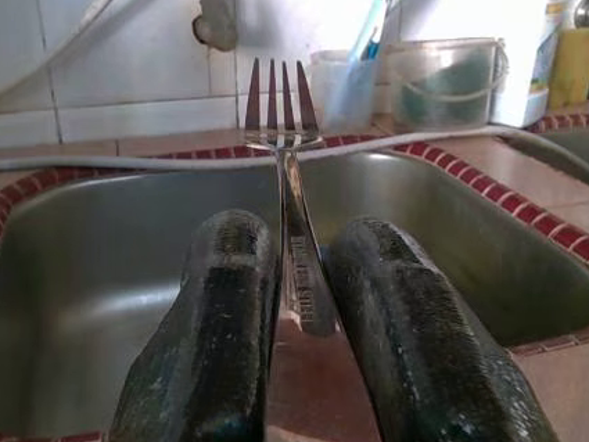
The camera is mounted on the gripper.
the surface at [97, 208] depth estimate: 514mm
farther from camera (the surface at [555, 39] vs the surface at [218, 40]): the surface at [555, 39]
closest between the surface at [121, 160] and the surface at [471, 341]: the surface at [471, 341]
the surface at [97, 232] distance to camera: 520mm
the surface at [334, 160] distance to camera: 567mm
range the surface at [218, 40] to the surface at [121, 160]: 143mm
